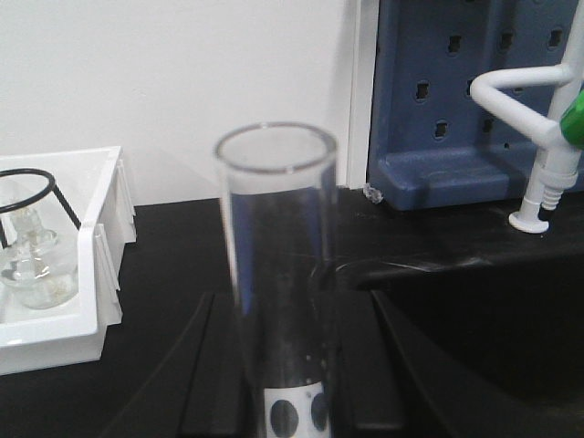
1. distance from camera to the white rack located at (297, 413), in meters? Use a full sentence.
The distance between the lens and the white rack located at (297, 413) is 0.093 meters.
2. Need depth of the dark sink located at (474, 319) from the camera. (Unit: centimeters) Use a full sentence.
The camera sees the dark sink located at (474, 319) at a depth of 52.1 centimeters.
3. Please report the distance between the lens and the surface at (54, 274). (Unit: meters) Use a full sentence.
The estimated depth of the surface at (54, 274) from the camera is 0.426 meters.
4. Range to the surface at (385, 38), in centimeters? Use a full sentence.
The camera sees the surface at (385, 38) at a depth of 54.1 centimeters.
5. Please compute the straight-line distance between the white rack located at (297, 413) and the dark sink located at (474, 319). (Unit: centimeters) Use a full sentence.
Between the white rack located at (297, 413) and the dark sink located at (474, 319), the distance is 48.2 centimeters.
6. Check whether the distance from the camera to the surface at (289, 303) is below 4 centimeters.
No.
